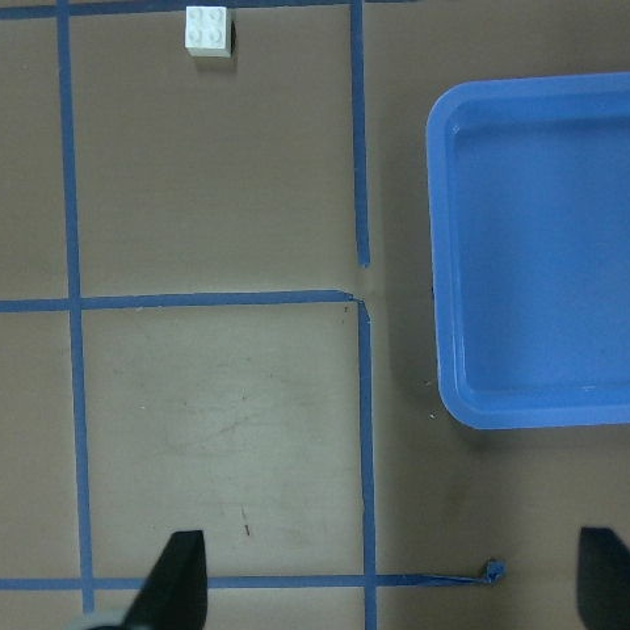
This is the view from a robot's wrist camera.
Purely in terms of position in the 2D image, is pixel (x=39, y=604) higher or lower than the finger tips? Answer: lower
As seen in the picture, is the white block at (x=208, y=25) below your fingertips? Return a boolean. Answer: false
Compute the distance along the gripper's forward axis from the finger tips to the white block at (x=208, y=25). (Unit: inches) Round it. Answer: approx. 14 inches
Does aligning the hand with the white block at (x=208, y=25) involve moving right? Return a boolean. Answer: false
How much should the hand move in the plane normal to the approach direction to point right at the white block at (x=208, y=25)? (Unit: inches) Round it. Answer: left by 5 inches; up by 10 inches
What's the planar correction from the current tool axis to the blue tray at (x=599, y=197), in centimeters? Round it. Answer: right by 19 centimeters; up by 12 centimeters
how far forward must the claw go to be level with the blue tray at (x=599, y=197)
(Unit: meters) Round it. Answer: approx. 0.35 meters
